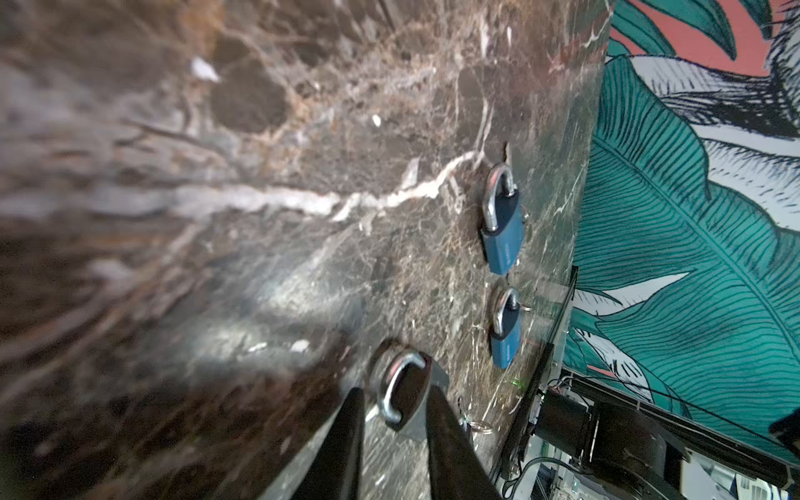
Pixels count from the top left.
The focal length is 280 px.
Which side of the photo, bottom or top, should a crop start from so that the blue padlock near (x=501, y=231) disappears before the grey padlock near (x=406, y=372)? top
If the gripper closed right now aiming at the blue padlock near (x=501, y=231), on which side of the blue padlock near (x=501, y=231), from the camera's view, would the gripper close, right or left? left
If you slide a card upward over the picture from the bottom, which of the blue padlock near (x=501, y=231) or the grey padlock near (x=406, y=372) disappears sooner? the grey padlock
